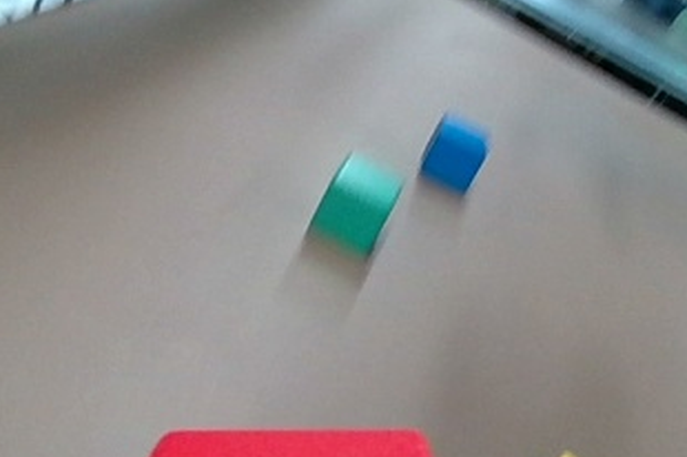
Width-wise, the blue cube at pixel 457,151 comes in at 5 centimeters.
The picture puts the blue cube at pixel 457,151 at a depth of 82 centimeters.
